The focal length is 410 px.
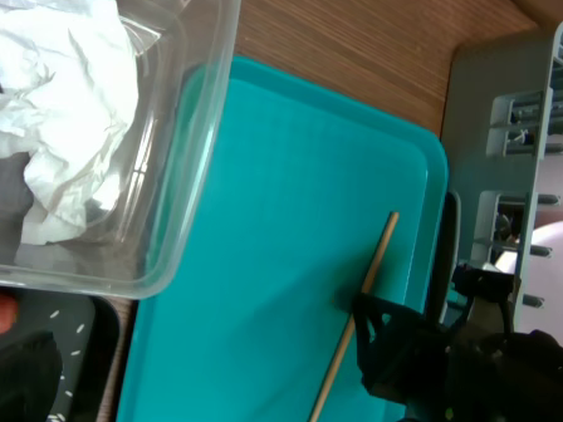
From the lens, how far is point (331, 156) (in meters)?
0.385

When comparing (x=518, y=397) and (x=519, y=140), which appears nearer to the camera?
(x=518, y=397)

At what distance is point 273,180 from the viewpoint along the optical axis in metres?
0.355

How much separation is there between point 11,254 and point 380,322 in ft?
1.012

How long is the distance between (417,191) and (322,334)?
184 mm

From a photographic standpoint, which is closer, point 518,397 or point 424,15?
point 518,397

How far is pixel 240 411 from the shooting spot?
1.159 feet

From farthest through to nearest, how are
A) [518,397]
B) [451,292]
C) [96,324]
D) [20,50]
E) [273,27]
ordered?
1. [451,292]
2. [273,27]
3. [96,324]
4. [20,50]
5. [518,397]

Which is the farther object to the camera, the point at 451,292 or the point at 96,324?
the point at 451,292

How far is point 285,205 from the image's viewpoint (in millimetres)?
364

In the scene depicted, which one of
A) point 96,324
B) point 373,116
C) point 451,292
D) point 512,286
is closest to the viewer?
point 96,324

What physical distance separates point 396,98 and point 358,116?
0.210 feet

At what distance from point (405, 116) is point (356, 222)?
128mm

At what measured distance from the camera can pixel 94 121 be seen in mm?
248

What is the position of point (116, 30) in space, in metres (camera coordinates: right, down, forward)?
(-0.100, -0.110, 0.240)

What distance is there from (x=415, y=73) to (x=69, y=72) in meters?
0.342

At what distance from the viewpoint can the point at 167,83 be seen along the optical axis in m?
0.297

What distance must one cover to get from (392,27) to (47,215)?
1.194ft

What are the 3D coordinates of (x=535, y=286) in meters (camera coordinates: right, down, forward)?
(0.265, 0.080, 0.442)

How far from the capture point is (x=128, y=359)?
291mm

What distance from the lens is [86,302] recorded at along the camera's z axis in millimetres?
278

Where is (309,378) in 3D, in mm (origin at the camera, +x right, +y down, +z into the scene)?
(26, 160, 390)

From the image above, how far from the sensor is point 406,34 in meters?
0.428
